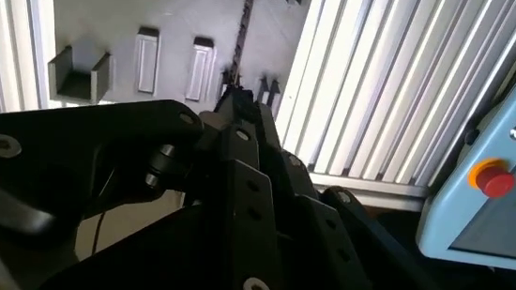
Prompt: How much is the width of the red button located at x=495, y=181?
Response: approximately 2.7 centimetres

